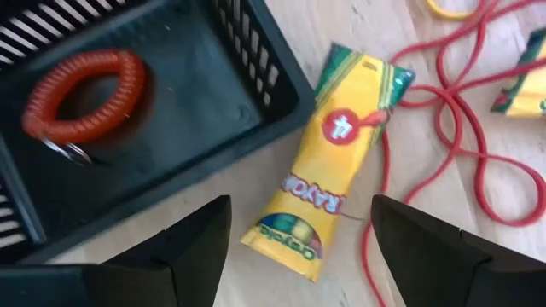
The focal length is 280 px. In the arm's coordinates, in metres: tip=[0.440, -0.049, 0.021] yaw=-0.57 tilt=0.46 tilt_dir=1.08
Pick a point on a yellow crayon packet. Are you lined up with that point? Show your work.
Yellow crayon packet: at (328, 162)
Spot straight below the gripper: (300, 204)
Offset right in the image ≈ 0.011 m
Offset up in the image ≈ 0.016 m
Image right, in the arm's axes = (cos(yaw), sin(yaw)) = (cos(-0.57), sin(-0.57)) = (0.842, -0.540)
Image up, in the arm's axes = (-sin(yaw), cos(yaw)) = (0.540, 0.842)
Move = offset right · image right + offset up · image up = 0.011 · (0.842, -0.540) + 0.016 · (0.540, 0.842) = (0.018, 0.008) m
Target = tip + move = (0.440, -0.049) + (0.018, 0.008) = (0.458, -0.041) m
Distance to move = √(0.018² + 0.008²) = 0.01970 m
Lined up (within 0.02 m)? 0.01970 < 0.02, so yes
